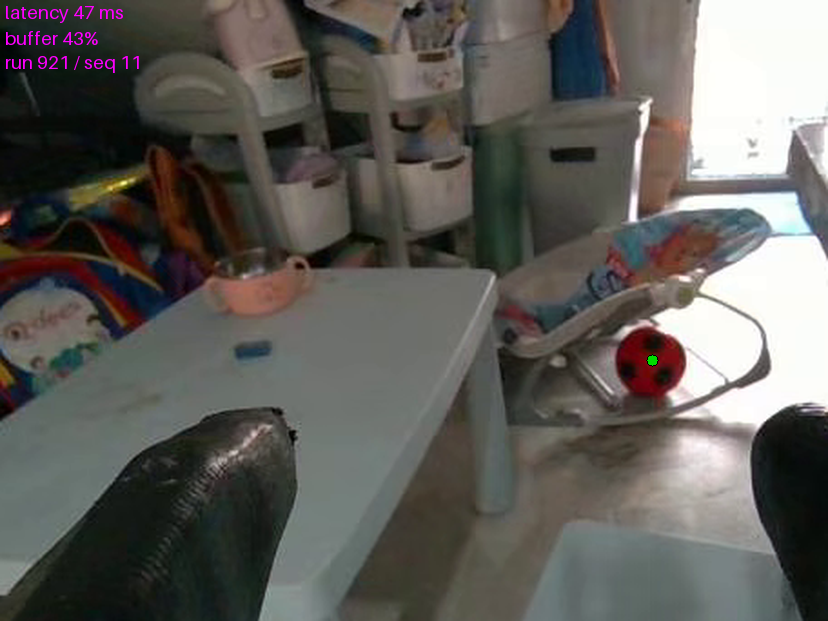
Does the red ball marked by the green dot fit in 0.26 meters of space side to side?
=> Yes.
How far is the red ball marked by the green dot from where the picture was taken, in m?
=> About 1.43 meters.
